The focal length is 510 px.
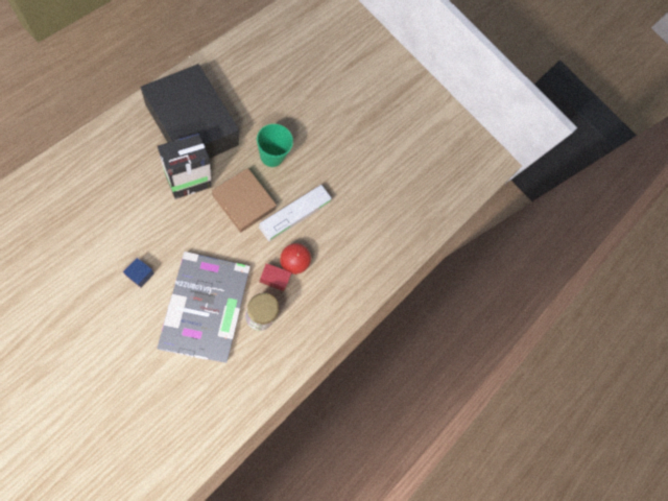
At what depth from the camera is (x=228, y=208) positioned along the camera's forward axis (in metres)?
1.20

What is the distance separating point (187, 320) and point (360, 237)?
457 mm

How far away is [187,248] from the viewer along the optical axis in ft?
3.91

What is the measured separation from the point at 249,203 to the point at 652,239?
204.6cm

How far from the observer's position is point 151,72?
2.12m

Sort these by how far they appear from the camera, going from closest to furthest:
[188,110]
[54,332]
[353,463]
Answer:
[353,463] < [54,332] < [188,110]

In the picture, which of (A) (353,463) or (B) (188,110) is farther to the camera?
(B) (188,110)

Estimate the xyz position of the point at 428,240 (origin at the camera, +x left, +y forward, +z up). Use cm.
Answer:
(-24.1, 131.5, 2.5)

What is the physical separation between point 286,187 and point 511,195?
1373 millimetres

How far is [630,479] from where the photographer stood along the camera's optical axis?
205.6cm

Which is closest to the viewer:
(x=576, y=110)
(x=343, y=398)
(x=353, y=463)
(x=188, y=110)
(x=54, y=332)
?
(x=353, y=463)

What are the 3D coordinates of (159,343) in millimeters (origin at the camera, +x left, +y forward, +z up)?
(373, 1097, -199)

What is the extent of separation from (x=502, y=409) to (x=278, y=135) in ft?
4.72

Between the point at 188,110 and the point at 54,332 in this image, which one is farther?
the point at 188,110

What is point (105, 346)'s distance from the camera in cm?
110.2

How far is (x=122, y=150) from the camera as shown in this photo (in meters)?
1.22

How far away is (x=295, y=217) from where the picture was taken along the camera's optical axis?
48.20 inches

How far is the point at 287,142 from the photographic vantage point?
1249mm

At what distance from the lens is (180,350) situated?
1.10m

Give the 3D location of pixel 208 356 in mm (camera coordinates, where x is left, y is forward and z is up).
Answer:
(271, 1109, -228)

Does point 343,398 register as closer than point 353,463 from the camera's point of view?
No

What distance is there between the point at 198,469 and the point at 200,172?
0.63 meters

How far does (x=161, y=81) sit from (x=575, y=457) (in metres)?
2.00
